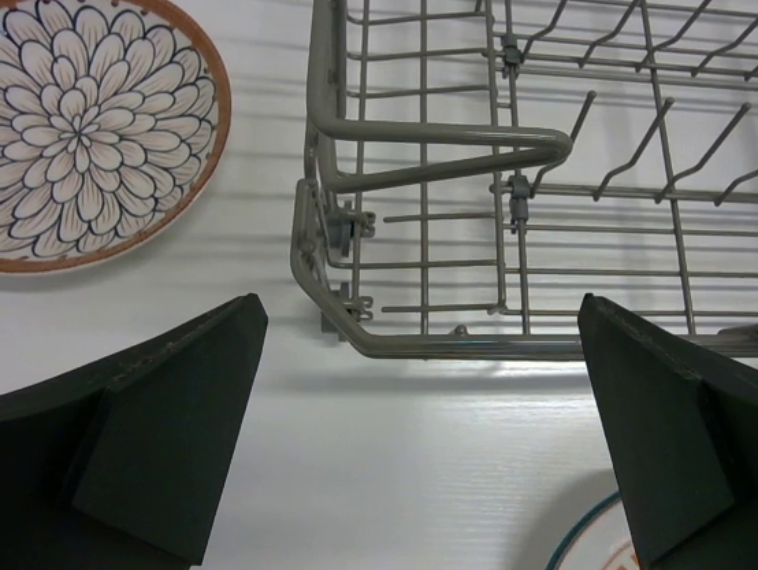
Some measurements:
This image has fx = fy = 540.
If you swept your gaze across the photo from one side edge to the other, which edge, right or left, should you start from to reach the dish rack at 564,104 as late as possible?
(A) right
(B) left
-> (B) left
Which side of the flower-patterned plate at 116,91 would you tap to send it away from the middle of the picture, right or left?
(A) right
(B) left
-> (A) right
